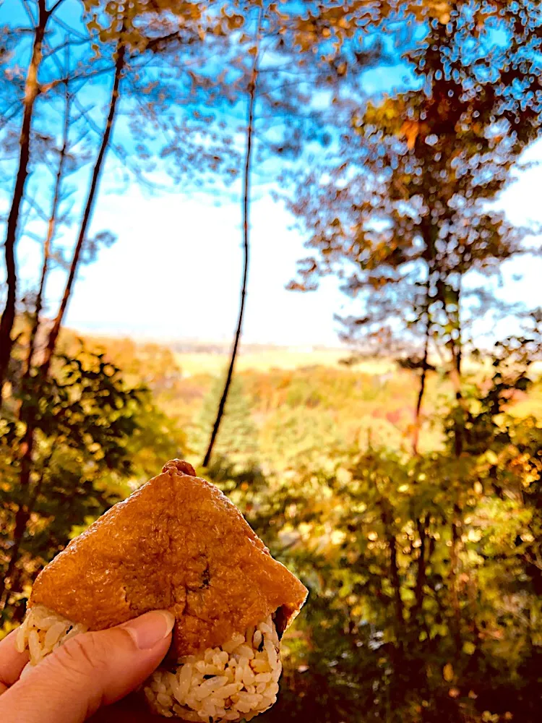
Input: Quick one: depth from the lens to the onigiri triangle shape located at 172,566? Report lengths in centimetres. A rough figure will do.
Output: 26 cm.
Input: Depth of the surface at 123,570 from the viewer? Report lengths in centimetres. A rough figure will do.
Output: 26 cm.
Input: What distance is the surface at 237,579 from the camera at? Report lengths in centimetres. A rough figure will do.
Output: 26 cm.
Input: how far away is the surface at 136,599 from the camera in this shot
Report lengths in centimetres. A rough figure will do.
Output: 26 cm.
